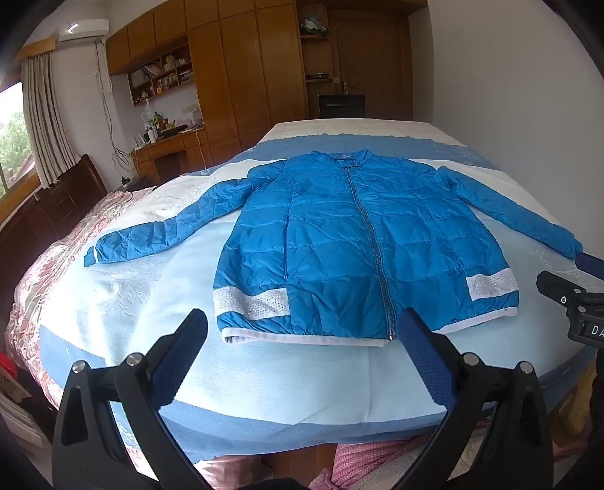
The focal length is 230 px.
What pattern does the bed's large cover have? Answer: It has wide bands of pale and darker blue.
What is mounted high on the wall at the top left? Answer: It is a white air conditioner.
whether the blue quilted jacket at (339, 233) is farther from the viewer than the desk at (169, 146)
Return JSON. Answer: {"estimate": false}
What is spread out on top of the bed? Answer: A blue quilted jacket is spread out on the bed.
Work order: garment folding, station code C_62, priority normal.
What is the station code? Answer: The station code is C_62.
